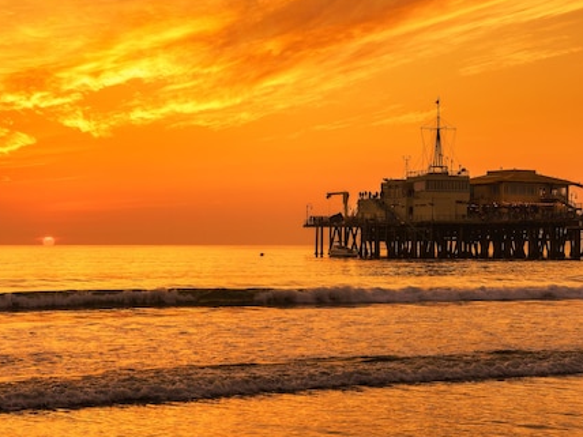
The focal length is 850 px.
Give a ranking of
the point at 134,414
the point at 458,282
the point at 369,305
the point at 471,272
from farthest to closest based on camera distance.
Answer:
the point at 471,272 → the point at 458,282 → the point at 369,305 → the point at 134,414

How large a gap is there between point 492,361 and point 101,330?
1309cm

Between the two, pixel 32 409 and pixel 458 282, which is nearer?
pixel 32 409

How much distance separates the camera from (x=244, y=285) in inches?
2595

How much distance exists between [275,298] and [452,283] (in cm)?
2494

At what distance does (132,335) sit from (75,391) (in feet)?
35.8

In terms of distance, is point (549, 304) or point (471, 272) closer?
point (549, 304)

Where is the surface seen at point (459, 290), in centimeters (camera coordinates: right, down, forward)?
(839, 362, 4277)

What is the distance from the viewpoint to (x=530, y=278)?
69642 millimetres

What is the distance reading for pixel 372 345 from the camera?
21.5m

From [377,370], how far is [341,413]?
3.95 metres

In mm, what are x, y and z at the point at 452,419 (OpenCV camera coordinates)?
(2263, 2832, 11968)

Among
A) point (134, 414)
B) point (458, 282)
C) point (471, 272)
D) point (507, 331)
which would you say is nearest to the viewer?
point (134, 414)

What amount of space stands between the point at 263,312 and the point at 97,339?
11.6m

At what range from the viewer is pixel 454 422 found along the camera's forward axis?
464 inches

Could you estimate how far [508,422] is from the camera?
11.8 meters

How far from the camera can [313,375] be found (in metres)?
15.6

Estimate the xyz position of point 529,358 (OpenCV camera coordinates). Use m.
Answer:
(5.00, 2.96, 18.07)

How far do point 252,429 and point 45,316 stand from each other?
874 inches

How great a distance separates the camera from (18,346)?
844 inches

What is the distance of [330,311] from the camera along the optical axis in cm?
3398

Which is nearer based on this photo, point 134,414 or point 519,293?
point 134,414

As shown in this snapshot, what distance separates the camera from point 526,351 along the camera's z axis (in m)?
19.6
